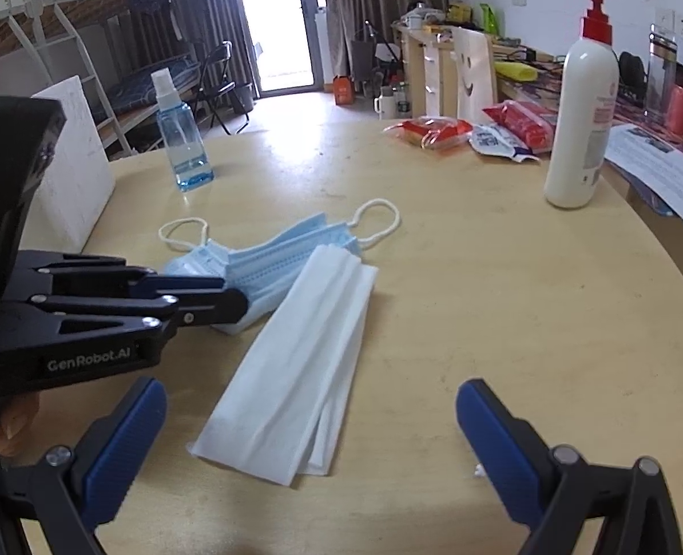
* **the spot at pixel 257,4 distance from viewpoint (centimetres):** 267
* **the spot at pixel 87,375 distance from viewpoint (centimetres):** 10
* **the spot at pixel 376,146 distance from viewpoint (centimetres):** 36
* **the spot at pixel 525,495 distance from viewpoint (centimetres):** 6
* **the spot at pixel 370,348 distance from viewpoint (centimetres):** 18
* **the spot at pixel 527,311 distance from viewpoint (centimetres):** 18
